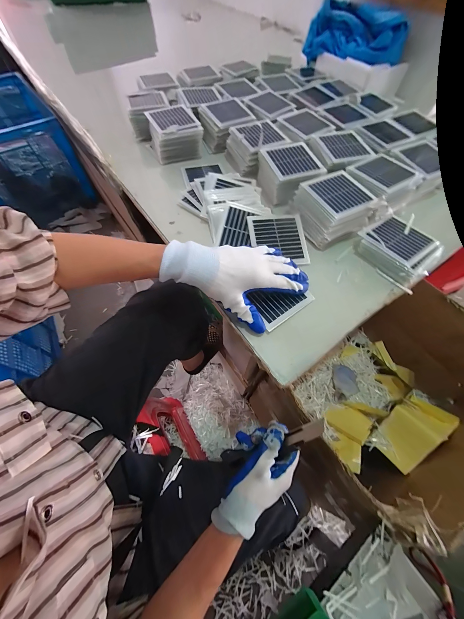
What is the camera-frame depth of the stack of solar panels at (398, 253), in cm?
38.7
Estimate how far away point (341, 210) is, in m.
0.375
